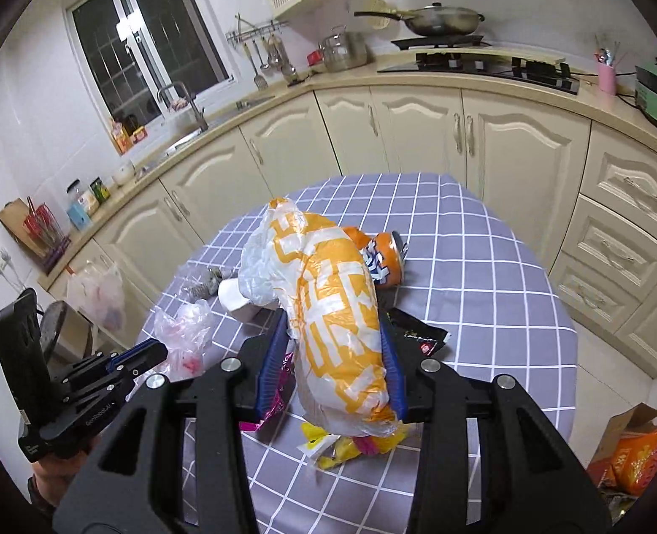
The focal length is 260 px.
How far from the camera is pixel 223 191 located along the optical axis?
1115mm

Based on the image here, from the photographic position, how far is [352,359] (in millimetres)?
96

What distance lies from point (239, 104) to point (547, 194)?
1639mm

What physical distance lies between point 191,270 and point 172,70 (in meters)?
1.631

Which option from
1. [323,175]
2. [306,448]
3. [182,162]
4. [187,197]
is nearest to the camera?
[306,448]

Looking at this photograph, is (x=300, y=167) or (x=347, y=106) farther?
(x=300, y=167)

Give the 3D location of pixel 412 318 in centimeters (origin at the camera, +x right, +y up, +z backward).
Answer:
(7.1, -4.4, -21.0)

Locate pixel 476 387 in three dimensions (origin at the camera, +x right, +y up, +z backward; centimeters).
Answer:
(4.9, -4.1, -7.1)

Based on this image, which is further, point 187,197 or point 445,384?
point 187,197

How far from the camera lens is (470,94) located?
1.802 ft

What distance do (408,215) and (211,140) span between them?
1015 mm

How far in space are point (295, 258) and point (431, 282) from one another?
0.583 feet

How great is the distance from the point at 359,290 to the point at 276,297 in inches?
1.69

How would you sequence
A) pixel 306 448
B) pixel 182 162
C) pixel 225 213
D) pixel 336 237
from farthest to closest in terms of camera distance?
pixel 225 213 > pixel 182 162 > pixel 306 448 > pixel 336 237

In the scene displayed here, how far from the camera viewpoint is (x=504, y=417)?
5.2 cm

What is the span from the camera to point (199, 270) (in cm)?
39.8

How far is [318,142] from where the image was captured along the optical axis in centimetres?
127.6

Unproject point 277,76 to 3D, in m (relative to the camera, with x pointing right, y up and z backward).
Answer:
(-0.362, 1.302, -1.420)

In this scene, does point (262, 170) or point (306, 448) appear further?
point (262, 170)

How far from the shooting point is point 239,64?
4.110 ft

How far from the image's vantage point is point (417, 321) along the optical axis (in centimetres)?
20.7

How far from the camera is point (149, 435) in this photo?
46 millimetres

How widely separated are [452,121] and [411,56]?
717 mm
